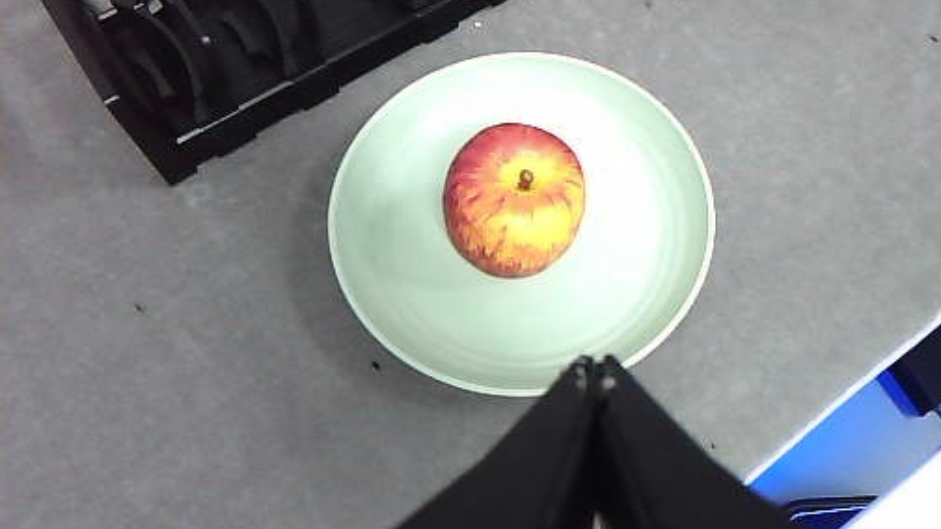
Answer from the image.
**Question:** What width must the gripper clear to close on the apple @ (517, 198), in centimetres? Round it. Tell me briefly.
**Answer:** The true width of the apple @ (517, 198) is 7 cm.

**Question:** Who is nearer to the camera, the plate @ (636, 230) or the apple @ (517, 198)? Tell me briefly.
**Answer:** Depth-wise, of the plate @ (636, 230) and the apple @ (517, 198), the nearer is the apple.

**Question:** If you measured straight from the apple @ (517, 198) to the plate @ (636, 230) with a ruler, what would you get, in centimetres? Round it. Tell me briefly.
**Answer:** The 3D distance between the apple @ (517, 198) and the plate @ (636, 230) comes to 9 cm.

